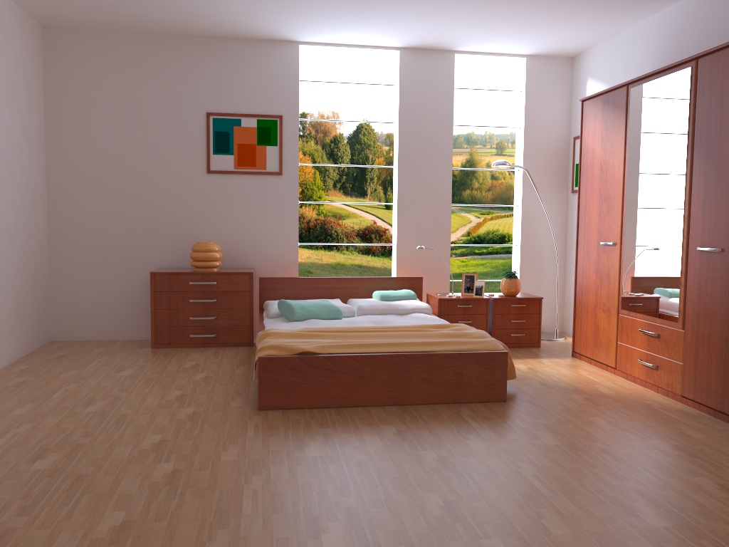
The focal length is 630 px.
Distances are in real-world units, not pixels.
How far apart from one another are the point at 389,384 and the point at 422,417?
0.29 m

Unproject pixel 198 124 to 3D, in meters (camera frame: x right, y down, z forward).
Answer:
(-1.42, -1.28, 5.40)

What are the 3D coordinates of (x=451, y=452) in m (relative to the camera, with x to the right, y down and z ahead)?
(0.39, 0.81, 2.84)

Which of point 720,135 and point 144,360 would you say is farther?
point 144,360

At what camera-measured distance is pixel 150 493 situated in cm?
238

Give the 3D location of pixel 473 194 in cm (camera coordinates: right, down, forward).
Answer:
(135, -97, 779)

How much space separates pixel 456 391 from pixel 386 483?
122 centimetres

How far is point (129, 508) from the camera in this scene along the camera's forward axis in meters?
2.25

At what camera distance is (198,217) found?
546 cm

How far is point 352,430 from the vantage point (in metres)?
3.13

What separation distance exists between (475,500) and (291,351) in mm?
1473

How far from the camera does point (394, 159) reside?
230 inches

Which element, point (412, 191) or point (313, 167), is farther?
point (313, 167)

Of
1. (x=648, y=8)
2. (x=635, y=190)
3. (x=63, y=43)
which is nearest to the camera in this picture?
(x=635, y=190)

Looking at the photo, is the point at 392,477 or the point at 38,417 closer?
the point at 392,477

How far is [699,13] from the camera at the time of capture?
13.8 feet

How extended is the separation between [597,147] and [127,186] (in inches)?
149

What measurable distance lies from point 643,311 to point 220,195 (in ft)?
11.4

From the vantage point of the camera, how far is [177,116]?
17.6 feet

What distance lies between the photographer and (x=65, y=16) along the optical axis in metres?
4.89

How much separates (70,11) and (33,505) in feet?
12.8

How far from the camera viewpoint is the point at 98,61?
5.23 meters

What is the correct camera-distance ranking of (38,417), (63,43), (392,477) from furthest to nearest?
1. (63,43)
2. (38,417)
3. (392,477)
